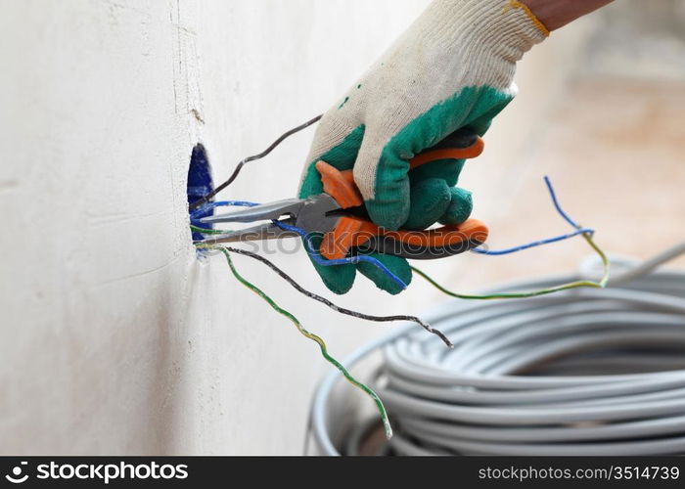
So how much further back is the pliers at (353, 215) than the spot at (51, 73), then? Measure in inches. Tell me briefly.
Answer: Around 7.0 inches deeper.
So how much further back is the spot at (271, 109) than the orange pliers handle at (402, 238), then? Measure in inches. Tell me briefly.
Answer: Around 5.9 inches deeper.
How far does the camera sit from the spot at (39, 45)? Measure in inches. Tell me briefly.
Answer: Roughly 25.3 inches from the viewpoint.
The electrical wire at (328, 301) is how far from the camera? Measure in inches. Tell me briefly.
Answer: Looks like 31.1 inches.
